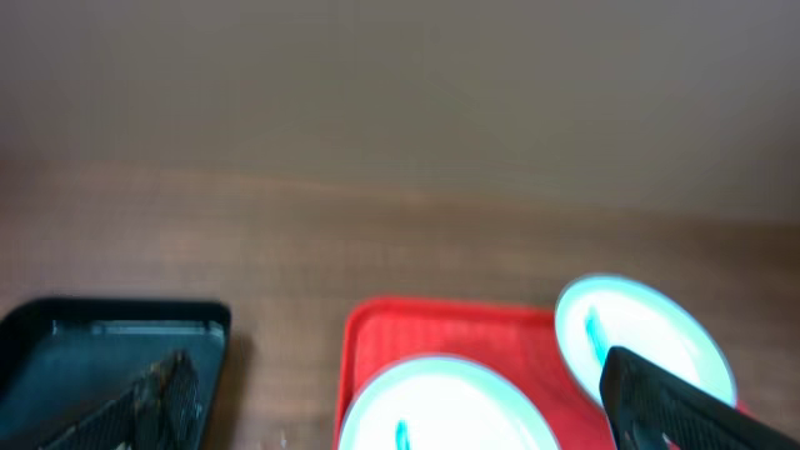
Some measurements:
Question: How far ahead of your fingertips is the tray near <79, 343>, counting only the way the gripper faces?
(A) 76 mm
(B) 127 mm
(C) 46 mm
(D) 212 mm
Answer: D

Question: quick check: the tray near <79, 343> left or right of the tool tip
(A) right
(B) left
Answer: B

